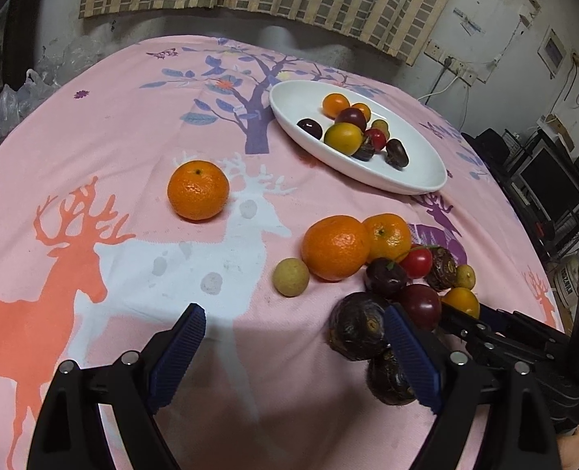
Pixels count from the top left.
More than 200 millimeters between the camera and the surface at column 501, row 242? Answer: yes
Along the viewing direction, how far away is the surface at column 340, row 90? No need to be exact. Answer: 365 millimeters
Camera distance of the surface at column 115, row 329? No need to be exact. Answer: 108 millimeters
